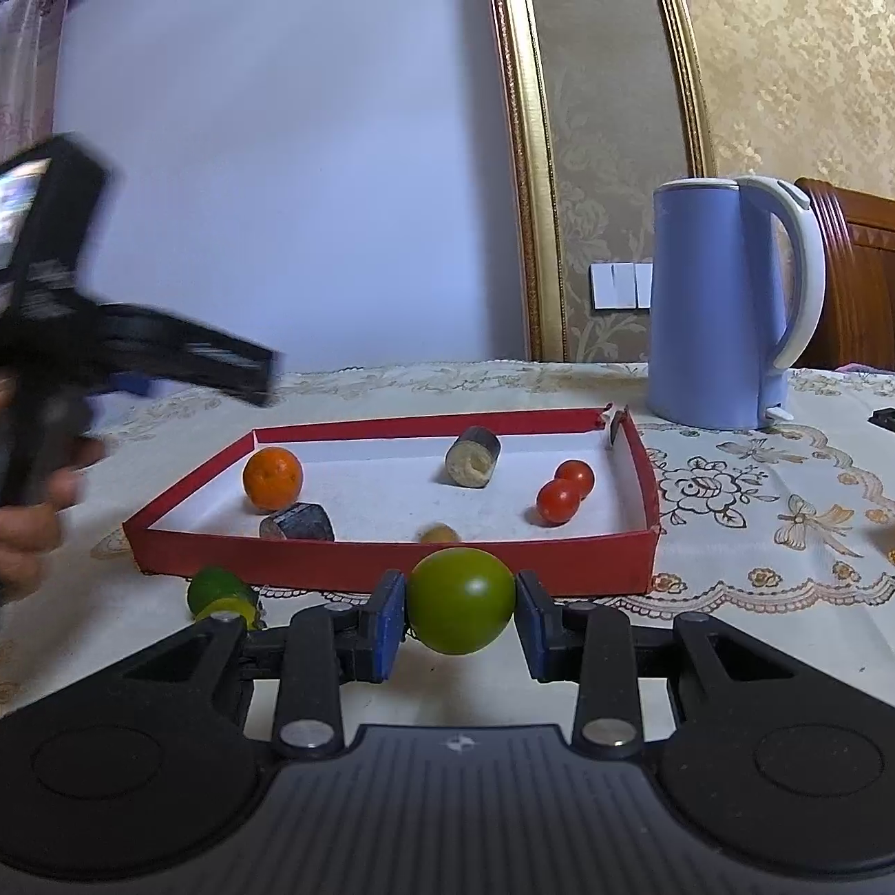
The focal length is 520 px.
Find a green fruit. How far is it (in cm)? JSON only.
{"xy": [462, 601], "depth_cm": 13.1}
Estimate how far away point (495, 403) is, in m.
0.575
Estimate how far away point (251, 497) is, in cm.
34.8
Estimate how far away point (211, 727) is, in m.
0.053
